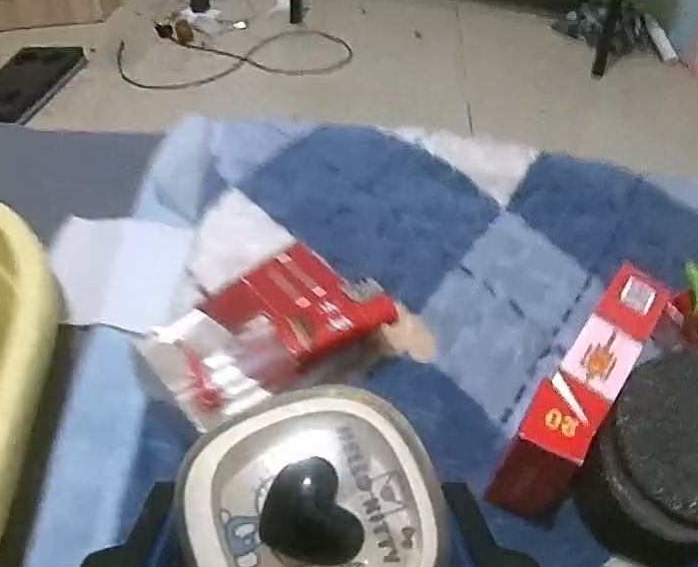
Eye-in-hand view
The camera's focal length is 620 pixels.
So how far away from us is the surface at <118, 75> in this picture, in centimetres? 126.4cm
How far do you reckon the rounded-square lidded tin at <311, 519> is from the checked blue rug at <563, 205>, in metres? 0.276m
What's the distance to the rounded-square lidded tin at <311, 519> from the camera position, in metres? 0.096m
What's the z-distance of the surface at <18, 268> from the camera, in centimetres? 25.2cm
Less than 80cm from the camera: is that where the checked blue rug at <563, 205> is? yes
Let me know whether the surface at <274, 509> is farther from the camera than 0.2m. no
